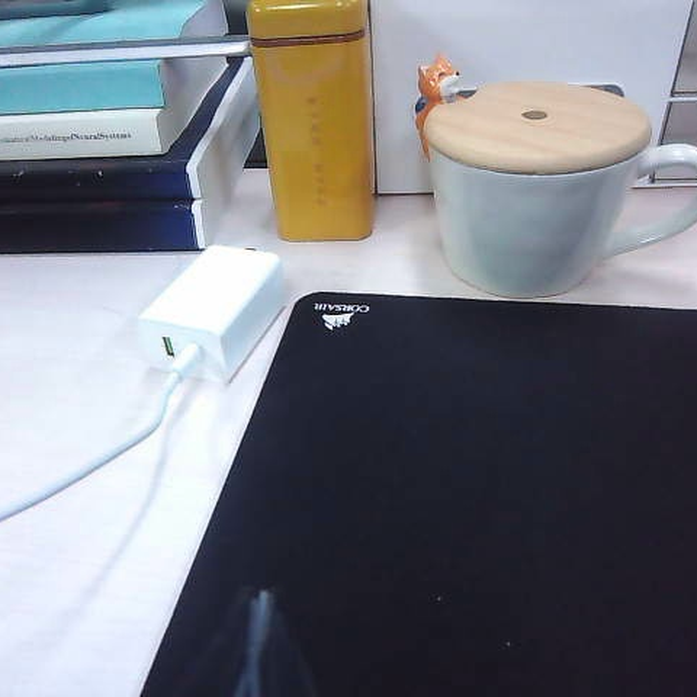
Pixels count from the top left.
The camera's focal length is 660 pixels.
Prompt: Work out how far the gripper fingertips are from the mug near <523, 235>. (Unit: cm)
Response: ~25.8 cm

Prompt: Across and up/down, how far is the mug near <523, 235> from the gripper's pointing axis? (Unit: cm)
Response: right by 10.0 cm and down by 3.8 cm

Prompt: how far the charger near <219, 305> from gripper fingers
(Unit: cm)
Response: ~22.4 cm

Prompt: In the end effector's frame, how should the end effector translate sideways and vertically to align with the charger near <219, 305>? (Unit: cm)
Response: left by 4.3 cm and down by 6.4 cm

